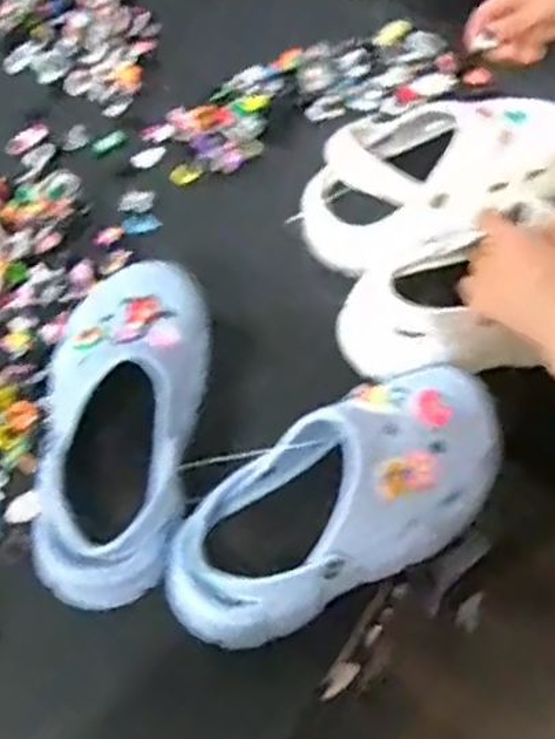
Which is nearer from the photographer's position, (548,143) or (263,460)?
(263,460)

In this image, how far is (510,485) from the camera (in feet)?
4.603

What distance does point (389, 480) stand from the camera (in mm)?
536

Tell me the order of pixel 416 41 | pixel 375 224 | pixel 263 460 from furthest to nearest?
pixel 416 41 > pixel 375 224 > pixel 263 460

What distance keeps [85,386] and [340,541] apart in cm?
20.2

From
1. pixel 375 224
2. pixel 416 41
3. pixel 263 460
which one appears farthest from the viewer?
pixel 416 41

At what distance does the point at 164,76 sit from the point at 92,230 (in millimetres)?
226

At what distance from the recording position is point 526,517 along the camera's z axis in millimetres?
1401

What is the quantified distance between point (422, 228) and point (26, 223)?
366 millimetres

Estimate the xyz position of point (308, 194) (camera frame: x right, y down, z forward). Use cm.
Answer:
(2.7, -15.5, 71.0)

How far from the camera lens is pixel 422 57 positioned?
87.2cm

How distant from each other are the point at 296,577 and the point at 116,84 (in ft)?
1.985

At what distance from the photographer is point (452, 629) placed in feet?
4.634

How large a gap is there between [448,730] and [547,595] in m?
0.283

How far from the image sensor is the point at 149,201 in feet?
2.577

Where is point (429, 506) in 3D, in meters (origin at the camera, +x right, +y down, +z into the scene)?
(0.104, 0.094, 0.560)

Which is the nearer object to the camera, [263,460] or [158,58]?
[263,460]

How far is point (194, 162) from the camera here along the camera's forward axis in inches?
31.86

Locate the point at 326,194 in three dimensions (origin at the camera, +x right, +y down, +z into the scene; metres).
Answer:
(0.042, -0.153, 0.705)

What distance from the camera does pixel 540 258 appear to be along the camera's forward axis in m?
0.576

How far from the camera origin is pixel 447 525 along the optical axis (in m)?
0.574

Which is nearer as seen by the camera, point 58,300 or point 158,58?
point 58,300

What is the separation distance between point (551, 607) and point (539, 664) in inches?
3.73
